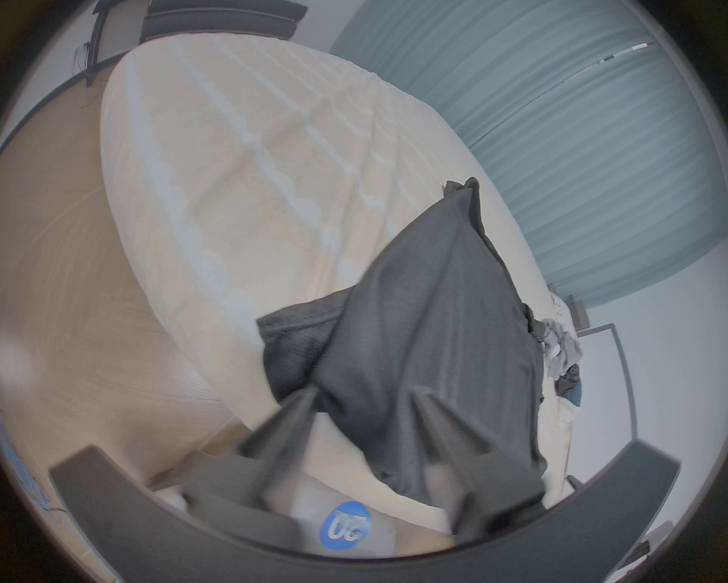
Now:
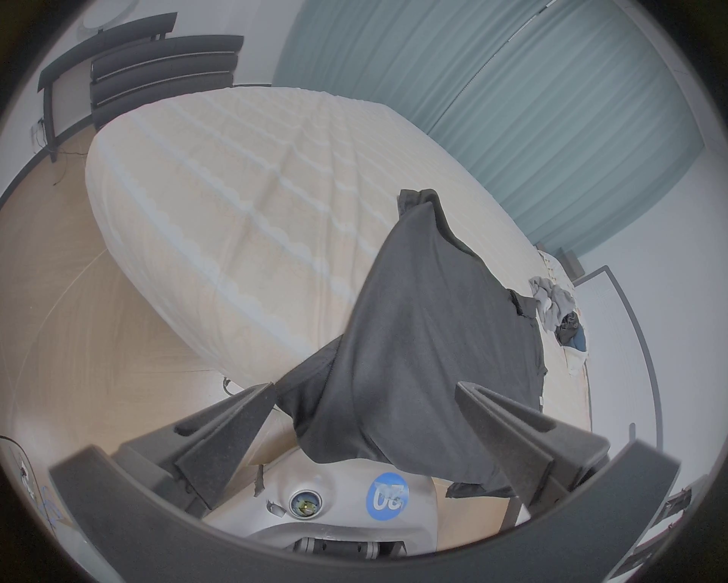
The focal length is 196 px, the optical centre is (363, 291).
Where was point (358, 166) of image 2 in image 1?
[399, 146]
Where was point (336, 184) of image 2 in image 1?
[372, 152]
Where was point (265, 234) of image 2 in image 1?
[265, 177]
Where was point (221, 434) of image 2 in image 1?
on the gripper
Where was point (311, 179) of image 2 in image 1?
[344, 137]
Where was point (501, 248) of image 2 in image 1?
[522, 279]
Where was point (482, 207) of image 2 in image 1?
[510, 233]
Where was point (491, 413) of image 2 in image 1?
on the gripper
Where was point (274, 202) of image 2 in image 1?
[290, 146]
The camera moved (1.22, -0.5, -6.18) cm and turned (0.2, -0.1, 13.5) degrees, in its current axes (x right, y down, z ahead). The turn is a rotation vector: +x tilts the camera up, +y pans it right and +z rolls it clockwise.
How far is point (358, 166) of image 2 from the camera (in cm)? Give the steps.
Match in image 1: (399, 146)
Lens distortion: too large to triangulate
Depth ≈ 32.8 cm
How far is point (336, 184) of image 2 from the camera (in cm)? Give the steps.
Match in image 1: (372, 152)
Lens distortion: too large to triangulate
Depth ≈ 26.7 cm
